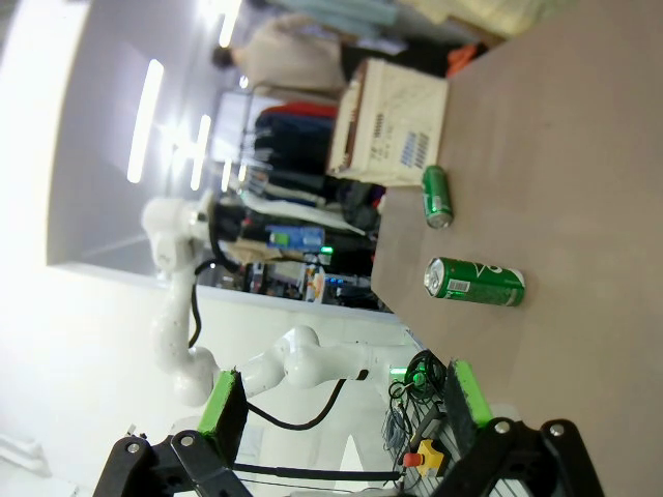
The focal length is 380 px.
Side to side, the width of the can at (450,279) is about 48 mm.
